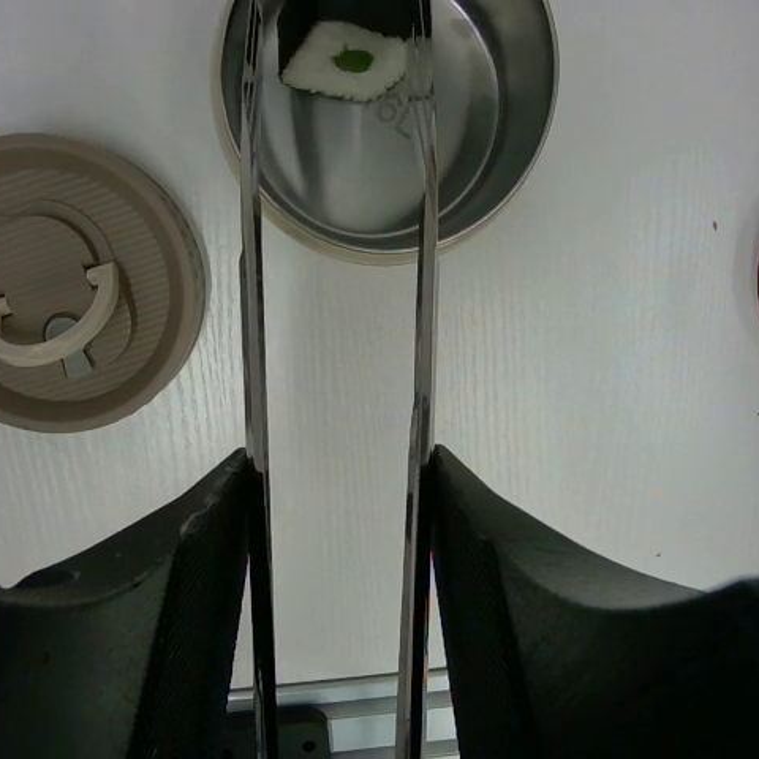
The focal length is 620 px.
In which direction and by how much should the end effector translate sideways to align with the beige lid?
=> 111 mm left
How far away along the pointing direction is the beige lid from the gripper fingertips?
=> 101 mm
